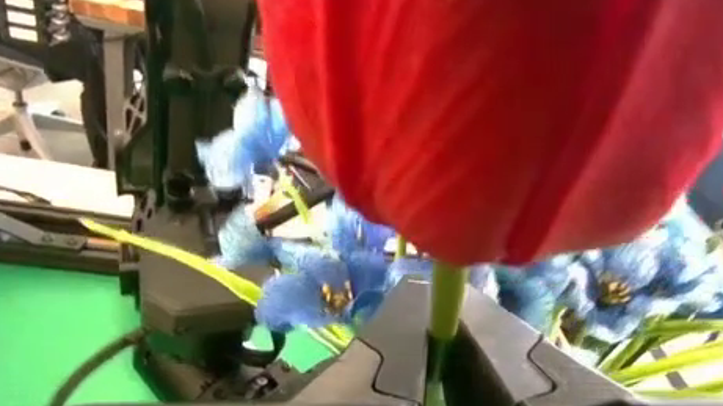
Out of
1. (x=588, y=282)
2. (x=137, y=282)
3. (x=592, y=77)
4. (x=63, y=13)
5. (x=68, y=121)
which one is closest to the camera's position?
(x=592, y=77)

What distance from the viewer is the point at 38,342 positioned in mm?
394

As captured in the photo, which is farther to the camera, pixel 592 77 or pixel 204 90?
pixel 204 90

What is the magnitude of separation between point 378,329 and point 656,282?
0.314 feet

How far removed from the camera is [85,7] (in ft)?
4.396

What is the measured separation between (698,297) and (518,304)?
0.052 m

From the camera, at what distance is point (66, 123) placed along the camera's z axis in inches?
88.72

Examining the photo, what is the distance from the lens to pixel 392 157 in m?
0.065

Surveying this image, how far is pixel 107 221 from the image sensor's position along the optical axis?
518mm

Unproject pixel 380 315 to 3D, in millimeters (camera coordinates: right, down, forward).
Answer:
(3, 19, 83)

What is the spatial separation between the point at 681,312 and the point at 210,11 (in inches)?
8.10

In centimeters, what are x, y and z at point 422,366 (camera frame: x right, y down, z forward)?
(0.8, 2.2, 6.7)

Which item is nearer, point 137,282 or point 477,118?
point 477,118

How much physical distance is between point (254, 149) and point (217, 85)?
101 mm

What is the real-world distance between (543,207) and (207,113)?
0.704 feet

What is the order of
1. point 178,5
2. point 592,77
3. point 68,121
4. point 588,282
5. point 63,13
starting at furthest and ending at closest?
point 68,121 > point 63,13 > point 178,5 > point 588,282 > point 592,77

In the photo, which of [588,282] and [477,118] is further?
[588,282]

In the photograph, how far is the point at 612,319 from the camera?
5.24 inches

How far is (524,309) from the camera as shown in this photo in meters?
0.126

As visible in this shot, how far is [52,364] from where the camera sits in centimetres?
37.9

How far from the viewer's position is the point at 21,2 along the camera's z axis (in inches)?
56.10

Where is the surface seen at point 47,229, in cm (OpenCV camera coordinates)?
(-29.5, 2.6, 49.6)

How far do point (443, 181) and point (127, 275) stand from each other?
25.5cm
